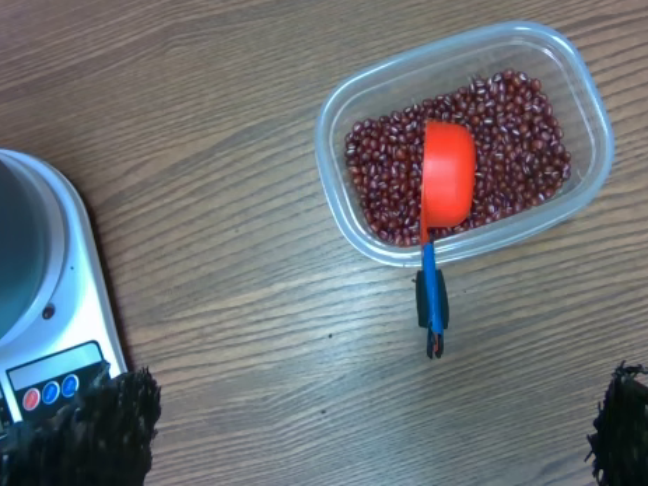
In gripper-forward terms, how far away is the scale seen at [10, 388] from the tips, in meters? 0.16 meters.
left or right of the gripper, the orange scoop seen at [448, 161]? Right, as far as I can tell.
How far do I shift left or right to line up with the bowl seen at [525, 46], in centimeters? Close to 8 centimeters right.
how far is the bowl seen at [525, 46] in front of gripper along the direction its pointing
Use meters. Approximately 0.21 meters.
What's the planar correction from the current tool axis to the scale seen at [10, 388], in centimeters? You'd move 25 centimeters left and 15 centimeters down.
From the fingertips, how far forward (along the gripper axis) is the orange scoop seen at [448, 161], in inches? I'd say 7 inches.
